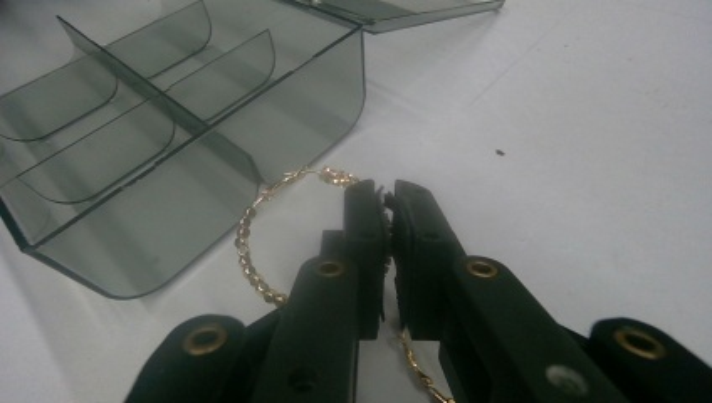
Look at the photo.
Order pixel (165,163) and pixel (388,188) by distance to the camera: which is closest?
Pixel (165,163).
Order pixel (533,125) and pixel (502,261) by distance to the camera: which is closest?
Pixel (502,261).
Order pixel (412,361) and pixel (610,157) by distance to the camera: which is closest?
Pixel (412,361).
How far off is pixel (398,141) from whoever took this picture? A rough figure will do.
16 centimetres.
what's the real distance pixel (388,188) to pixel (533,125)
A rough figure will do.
7 centimetres.
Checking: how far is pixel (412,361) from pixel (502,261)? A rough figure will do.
5 centimetres.
